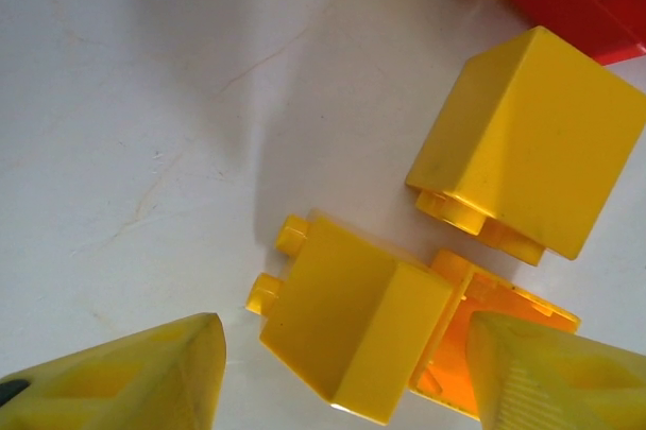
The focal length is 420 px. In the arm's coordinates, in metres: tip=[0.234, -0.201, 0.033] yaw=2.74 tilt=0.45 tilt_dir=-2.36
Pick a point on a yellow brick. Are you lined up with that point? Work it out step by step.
Yellow brick: at (354, 323)
Going straight down, the gripper lands at: (345, 334)
Offset right in the image: about 0.000 m
Offset up in the image: about 0.005 m
Image right, in the arm's axes = (cos(yaw), sin(yaw)) = (cos(2.74), sin(2.74)) = (-0.920, 0.391)
Image up, in the arm's axes = (-sin(yaw), cos(yaw)) = (-0.391, -0.920)
Move = offset right * image right + offset up * image up = 0.000 * (-0.920, 0.391) + 0.005 * (-0.391, -0.920) = (-0.002, -0.005) m
Goal = tip + move = (0.234, -0.201) + (-0.002, -0.005) = (0.232, -0.206) m
Length of the move = sqrt((-0.002)^2 + (-0.005)^2) = 0.005 m
Lined up (within 0.02 m)? 0.005 < 0.02, so yes
